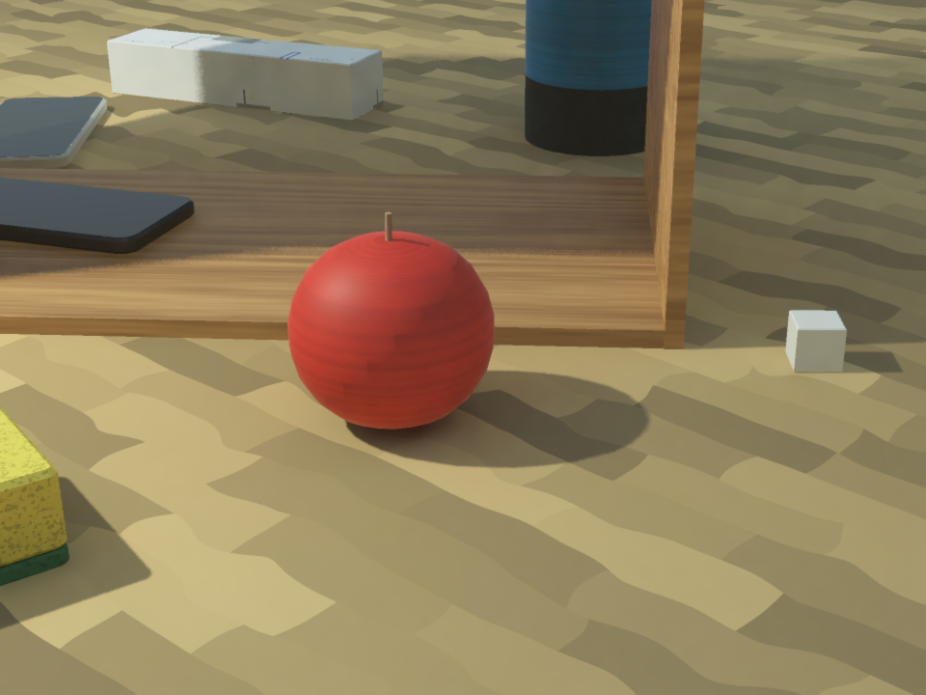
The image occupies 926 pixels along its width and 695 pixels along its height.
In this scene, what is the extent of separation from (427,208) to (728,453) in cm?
27.7

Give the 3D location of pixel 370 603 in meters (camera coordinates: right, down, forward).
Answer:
(-0.028, 0.077, 0.431)

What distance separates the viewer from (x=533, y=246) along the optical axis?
2.263 feet

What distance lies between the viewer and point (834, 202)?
0.773 metres

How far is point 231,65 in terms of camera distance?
953 mm

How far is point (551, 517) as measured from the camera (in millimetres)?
476

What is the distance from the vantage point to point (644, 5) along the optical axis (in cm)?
82.4

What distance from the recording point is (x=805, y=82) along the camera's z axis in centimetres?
101.6

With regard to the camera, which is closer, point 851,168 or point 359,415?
point 359,415

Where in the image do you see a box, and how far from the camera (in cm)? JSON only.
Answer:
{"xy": [248, 72], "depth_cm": 95.0}

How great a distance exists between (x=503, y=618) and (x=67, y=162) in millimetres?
519

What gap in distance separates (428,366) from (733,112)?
1.670 feet

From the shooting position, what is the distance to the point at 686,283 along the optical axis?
58.7 centimetres

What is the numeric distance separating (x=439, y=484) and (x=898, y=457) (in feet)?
0.539

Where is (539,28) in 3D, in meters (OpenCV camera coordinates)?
(0.045, -0.187, 0.843)

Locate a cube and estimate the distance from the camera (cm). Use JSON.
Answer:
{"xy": [815, 341], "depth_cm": 57.1}

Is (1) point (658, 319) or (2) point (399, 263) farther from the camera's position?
(1) point (658, 319)

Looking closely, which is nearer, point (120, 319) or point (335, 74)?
point (120, 319)

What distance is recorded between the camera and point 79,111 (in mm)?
927
